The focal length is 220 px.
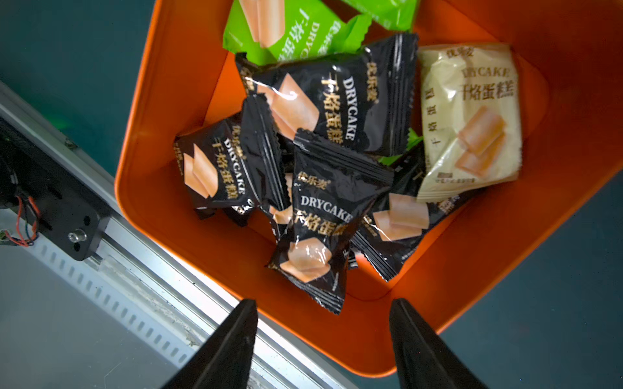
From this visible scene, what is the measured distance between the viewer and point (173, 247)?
0.128m

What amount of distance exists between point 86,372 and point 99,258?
188mm

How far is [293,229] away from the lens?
0.123 m

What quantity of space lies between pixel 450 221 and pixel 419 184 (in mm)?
48

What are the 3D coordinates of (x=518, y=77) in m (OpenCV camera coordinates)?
(0.118, -0.062, 0.125)

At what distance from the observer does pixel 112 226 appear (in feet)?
0.682

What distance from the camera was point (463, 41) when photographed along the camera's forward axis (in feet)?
0.411

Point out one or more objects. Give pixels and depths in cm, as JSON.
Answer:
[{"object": "cookies", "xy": [337, 208], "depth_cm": 11.3}]

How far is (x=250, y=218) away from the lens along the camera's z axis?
0.178 metres

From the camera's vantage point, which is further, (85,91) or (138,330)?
(138,330)

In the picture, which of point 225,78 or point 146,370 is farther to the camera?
point 146,370

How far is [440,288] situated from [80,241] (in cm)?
30.4

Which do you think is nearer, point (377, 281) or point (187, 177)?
point (187, 177)

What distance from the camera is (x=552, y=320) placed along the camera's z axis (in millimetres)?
162

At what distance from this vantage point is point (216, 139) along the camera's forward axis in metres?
0.122

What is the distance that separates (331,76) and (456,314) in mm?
131

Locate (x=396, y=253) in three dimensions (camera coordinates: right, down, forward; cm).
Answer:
(5.4, 3.7, 14.1)

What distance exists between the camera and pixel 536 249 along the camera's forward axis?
0.494 feet
